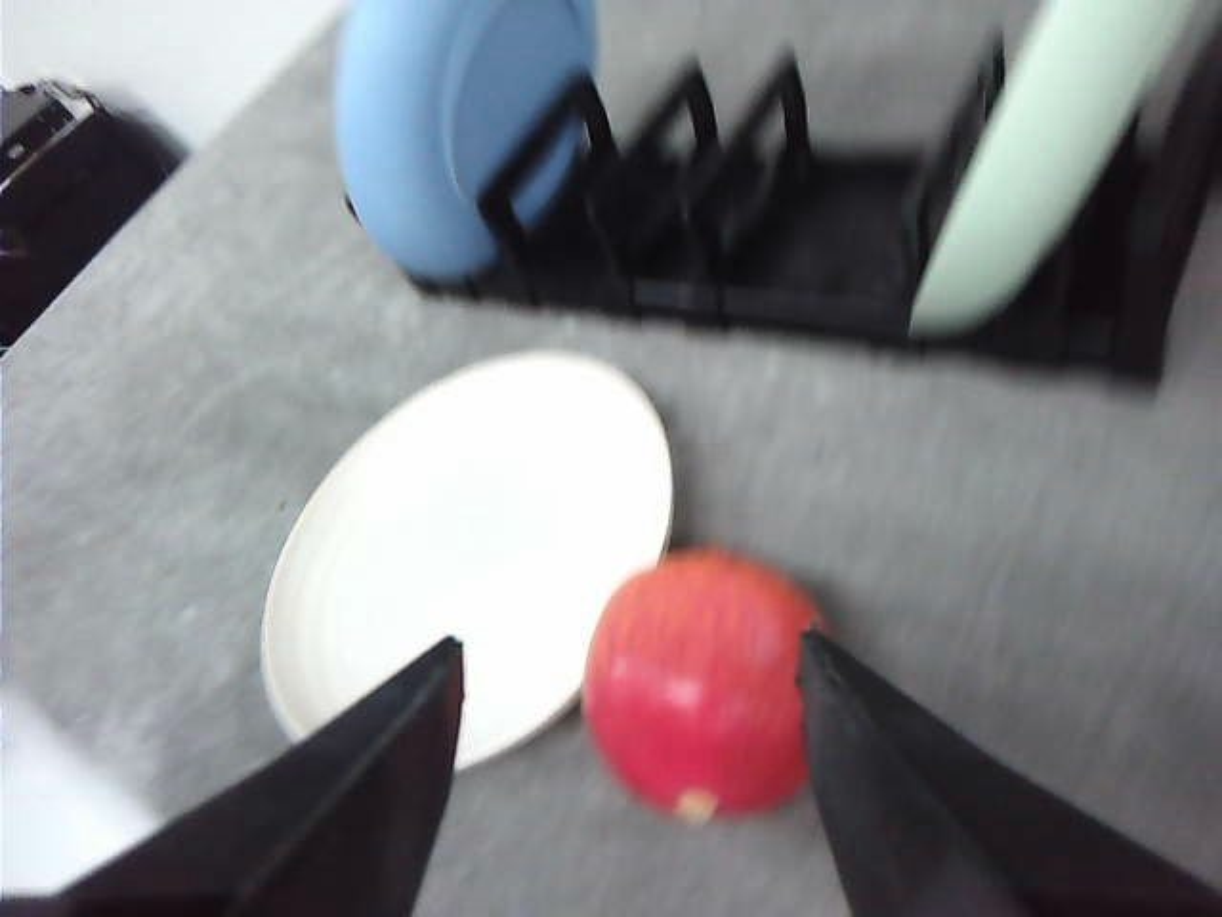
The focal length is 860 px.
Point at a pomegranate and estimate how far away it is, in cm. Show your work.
Position in the image: (690, 696)
Edges: (682, 816), (719, 549)
Apparent size = √((719 − 682)² + (816 − 549)²) = 270 px
Actual size ≈ 7.7 cm
Distance = focal length × actual size ÷ apparent size = 860 × 7.7 ÷ 270 = 24.5 cm
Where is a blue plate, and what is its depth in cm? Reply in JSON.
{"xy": [443, 81], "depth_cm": 37.6}
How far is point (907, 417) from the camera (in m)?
0.337
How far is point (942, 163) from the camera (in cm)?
32.3
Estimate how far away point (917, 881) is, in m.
0.084
